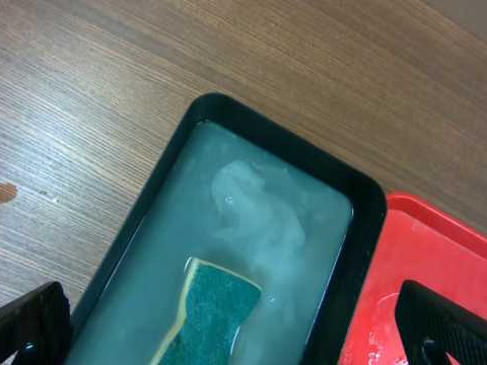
On which side should I place a label so it stays clear of the red tray near (431, 251), left or right?
(a) left
(b) right
a
Suppose someone pokes the red tray near (431, 251) so it slides left in the picture; does it go toward the centre or away from the centre of the frame?
(a) away from the centre
(b) toward the centre
b
